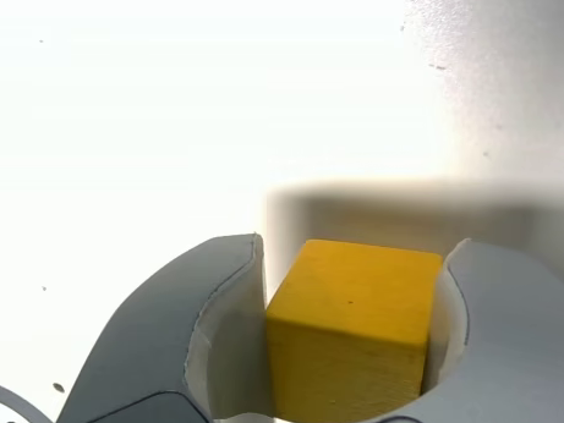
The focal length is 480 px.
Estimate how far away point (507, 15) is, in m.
0.113
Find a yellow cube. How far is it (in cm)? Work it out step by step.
Location: (349, 309)
Edge pixels: (267, 325), (426, 346)
Apparent size = √((426 - 267)² + (346 - 325)²) = 160 px
Real size ≈ 3.6 cm
Distance from the camera = focal length × real size / apparent size = 480 × 3.6 / 160 = 10.8 cm
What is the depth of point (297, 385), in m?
0.119
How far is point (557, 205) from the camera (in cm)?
13.3
